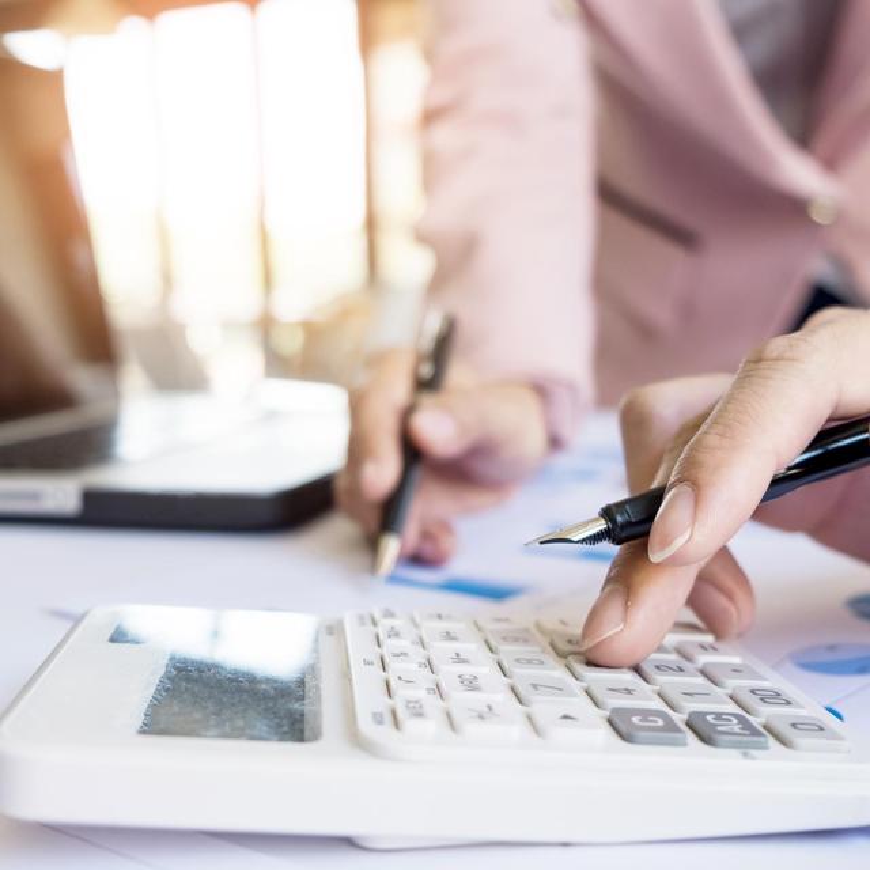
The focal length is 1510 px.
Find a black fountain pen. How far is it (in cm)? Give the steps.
Location: (412, 458)
Opposite edges: (382, 575), (439, 311)
Size in pixels = √((439 - 382)² + (575 - 311)²) = 270 px
Actual size ≈ 10.9 cm
Distance = focal length × actual size / size in pixels = 1510 × 10.9 / 270 = 61.0 cm
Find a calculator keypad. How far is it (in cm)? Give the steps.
Location: (566, 688)
Opposite edges: (350, 668), (843, 737)
Size in pixels = √((843 - 350)² + (737 - 668)²) = 498 px
Actual size ≈ 12.6 cm
Distance = focal length × actual size / size in pixels = 1510 × 12.6 / 498 = 38.2 cm
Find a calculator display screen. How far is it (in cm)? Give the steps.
Location: (229, 673)
Opposite edges: (109, 640), (318, 692)
Size in pixels = √((318 - 109)² + (692 - 640)²) = 215 px
Actual size ≈ 5.5 cm
Distance = focal length × actual size / size in pixels = 1510 × 5.5 / 215 = 38.6 cm
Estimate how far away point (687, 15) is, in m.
0.719
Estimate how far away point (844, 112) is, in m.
0.758
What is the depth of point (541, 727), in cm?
36.3
